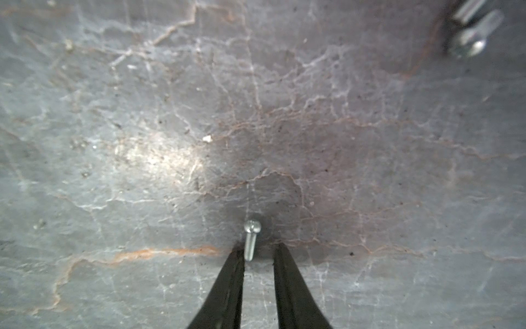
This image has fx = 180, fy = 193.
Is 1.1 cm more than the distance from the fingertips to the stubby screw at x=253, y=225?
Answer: no
